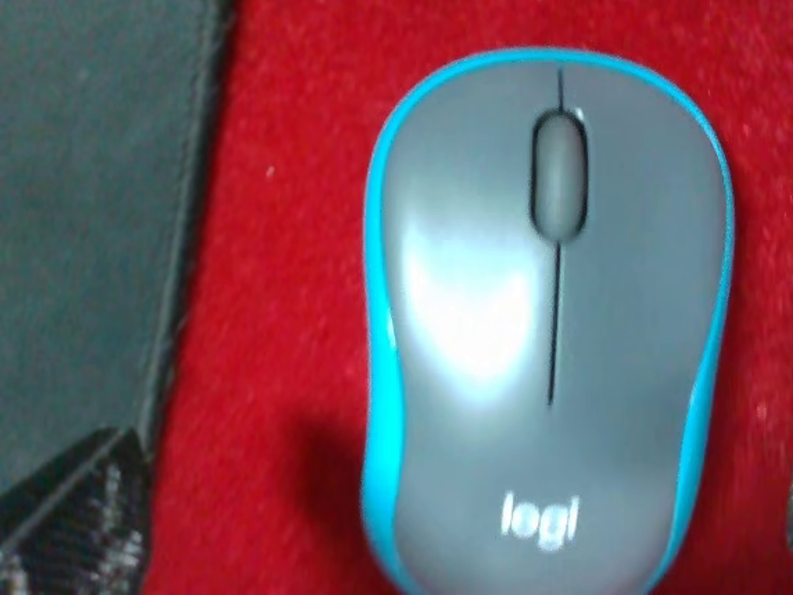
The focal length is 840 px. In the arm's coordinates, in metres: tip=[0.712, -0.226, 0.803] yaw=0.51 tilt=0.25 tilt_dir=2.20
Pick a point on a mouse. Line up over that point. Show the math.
Mouse: pixel (549, 196)
Spot straight below the gripper: (463, 471)
Offset right in the picture ≈ 0.012 m
Offset up in the picture ≈ 0.039 m
Picture right, in the arm's axes = (cos(yaw), sin(yaw)) = (cos(0.51), sin(0.51)) = (0.873, 0.488)
Picture up, in the arm's axes = (-sin(yaw), cos(yaw)) = (-0.488, 0.873)
Move = offset right × picture right + offset up × picture up = 0.012 × (0.873, 0.488) + 0.039 × (-0.488, 0.873) = (-0.009, 0.040) m
Goal = tip + move = (0.712, -0.226) + (-0.009, 0.040) = (0.703, -0.186) m
Distance to move = √((-0.009)² + 0.040²) = 0.041 m
Lined up already (within 0.02 m)? 0.041 ≥ 0.02, so no
